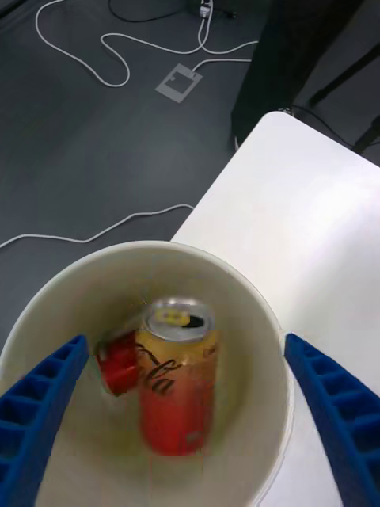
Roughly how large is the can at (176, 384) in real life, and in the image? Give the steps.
Real size ≈ 16.3 cm
Endpoints: (176, 298), (176, 455)
Apparent size = 455 - 298 = 157 px
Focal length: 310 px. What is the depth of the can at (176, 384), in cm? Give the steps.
Distance from the camera = focal length · real size / apparent size = 310 · 16.3 / 157 = 32.2 cm
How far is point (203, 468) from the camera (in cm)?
27.5
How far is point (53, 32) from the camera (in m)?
1.698
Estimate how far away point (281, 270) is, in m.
0.506
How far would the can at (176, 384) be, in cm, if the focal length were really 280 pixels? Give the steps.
Distance from the camera = focal length · real size / apparent size = 280 · 16.3 / 157 = 29.1 cm
